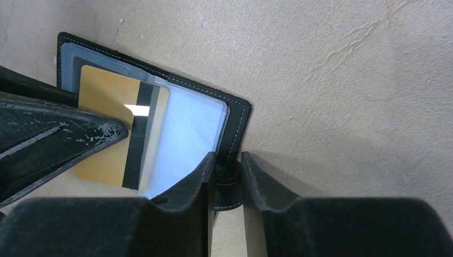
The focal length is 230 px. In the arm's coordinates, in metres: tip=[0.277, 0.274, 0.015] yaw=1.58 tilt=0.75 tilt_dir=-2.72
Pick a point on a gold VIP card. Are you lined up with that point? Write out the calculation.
Gold VIP card: at (117, 96)
Spot straight below the gripper: (229, 154)
Offset right in the picture: about -0.073 m
Offset up in the picture: about 0.037 m
Picture right, in the arm's axes = (cos(yaw), sin(yaw)) = (cos(1.58), sin(1.58)) = (-0.009, 1.000)
Picture up, in the arm's axes = (-sin(yaw), cos(yaw)) = (-1.000, -0.009)
Move = offset right * picture right + offset up * picture up = -0.073 * (-0.009, 1.000) + 0.037 * (-1.000, -0.009) = (-0.036, -0.073) m
Target = tip + move = (0.277, 0.274) + (-0.036, -0.073) = (0.241, 0.201) m
Length of the move = sqrt((-0.036)^2 + (-0.073)^2) = 0.081 m
Lined up (within 0.02 m)? 0.081 >= 0.02, so no
